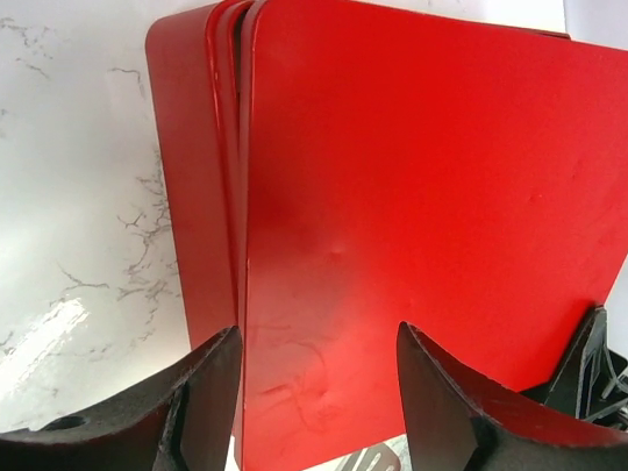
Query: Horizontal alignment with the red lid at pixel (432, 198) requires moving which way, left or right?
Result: right
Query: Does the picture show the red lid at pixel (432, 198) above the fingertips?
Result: yes
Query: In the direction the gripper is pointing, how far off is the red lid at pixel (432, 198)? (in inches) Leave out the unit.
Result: 2.2
